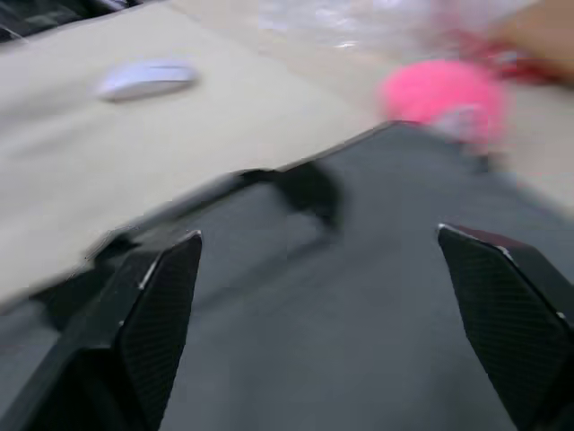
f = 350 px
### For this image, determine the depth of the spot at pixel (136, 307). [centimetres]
about 6 cm

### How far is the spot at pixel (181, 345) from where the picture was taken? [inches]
about 3 in

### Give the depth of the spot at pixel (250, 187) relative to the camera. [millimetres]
about 222 mm

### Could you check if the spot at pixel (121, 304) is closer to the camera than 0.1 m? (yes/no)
yes

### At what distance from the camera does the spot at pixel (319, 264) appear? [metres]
about 0.18 m

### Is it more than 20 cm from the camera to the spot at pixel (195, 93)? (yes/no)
yes

